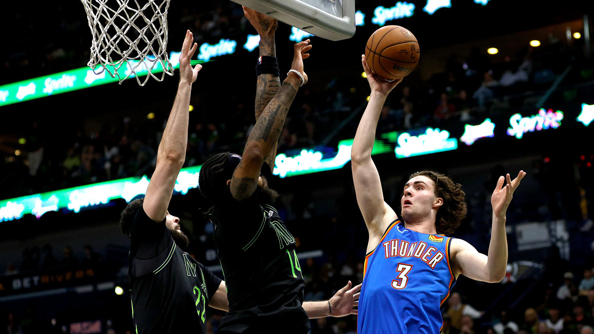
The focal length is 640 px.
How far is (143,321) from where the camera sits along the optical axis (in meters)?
3.55

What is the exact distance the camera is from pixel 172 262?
11.9 ft

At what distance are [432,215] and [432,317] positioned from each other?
0.72 metres

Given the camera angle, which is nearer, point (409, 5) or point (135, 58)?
point (135, 58)

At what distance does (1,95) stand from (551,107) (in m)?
14.6

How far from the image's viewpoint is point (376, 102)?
379cm

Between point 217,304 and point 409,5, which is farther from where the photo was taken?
point 409,5

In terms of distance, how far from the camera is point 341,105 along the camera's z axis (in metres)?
14.2

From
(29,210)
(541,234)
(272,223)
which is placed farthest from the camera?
(29,210)

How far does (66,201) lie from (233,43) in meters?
5.83

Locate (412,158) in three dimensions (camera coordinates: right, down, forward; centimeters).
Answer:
(244, -19, 1351)

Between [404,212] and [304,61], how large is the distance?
12632 millimetres

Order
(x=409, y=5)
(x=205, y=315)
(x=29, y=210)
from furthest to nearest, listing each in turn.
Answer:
(x=29, y=210) > (x=409, y=5) > (x=205, y=315)

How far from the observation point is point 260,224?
3260mm

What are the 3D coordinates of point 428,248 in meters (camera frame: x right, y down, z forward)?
(0.75, 0.47, 3.68)

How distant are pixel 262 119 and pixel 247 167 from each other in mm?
326

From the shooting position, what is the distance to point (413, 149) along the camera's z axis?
13.1 meters

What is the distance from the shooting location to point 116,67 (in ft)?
13.9

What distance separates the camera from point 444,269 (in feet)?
11.9

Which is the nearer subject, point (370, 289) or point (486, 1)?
point (370, 289)

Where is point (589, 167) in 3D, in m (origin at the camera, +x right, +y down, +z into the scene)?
(5.76, 0.01, 12.59)

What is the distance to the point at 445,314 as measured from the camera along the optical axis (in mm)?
10211

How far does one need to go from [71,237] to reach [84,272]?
163 inches
